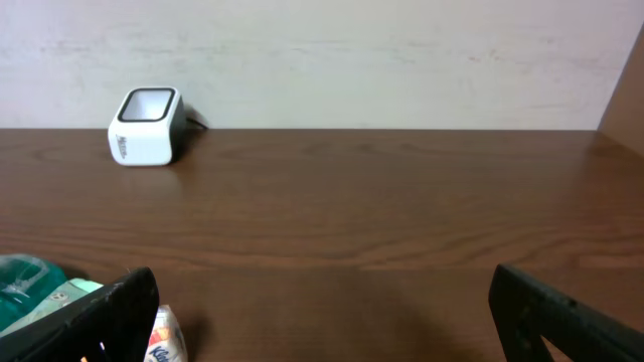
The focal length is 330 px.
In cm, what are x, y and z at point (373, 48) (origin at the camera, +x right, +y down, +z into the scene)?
(9.1, -21.9, 54.4)

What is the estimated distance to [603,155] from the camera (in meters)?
0.533

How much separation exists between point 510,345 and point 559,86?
2.167ft

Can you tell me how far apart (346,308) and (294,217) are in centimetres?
13.7

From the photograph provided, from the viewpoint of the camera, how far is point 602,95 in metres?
0.591

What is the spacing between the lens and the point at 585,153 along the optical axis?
53.6cm

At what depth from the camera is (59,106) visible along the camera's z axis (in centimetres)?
58.0

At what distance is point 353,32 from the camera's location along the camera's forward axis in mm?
530

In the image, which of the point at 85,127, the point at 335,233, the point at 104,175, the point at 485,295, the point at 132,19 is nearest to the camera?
the point at 485,295

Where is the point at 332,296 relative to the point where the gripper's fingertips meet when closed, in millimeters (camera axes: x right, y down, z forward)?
(12, 69, 196)

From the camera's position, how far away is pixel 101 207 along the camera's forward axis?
1.293 ft

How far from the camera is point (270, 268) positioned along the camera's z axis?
0.318 metres

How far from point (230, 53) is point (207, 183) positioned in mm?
235

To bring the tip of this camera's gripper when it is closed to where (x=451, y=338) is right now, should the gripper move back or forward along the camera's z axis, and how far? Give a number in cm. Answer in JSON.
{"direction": "forward", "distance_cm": 16.0}

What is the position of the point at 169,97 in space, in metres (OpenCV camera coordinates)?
(-0.231, -0.128, 0.502)

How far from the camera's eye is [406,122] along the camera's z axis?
0.612 meters

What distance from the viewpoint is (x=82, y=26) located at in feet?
1.688

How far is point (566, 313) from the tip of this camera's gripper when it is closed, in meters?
0.059

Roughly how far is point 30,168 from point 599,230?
75.2cm

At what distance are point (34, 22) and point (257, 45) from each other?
1.145ft

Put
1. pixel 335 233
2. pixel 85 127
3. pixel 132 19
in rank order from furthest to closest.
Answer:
pixel 85 127 → pixel 132 19 → pixel 335 233

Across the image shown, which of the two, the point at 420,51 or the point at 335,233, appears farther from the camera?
the point at 420,51

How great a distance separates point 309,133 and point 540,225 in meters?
0.382

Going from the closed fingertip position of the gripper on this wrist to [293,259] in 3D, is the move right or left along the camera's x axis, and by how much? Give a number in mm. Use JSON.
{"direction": "left", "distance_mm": 26}

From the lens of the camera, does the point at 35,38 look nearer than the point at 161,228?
No

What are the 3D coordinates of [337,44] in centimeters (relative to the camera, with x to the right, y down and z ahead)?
(3.1, -22.3, 53.9)

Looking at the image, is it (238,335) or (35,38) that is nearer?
(238,335)
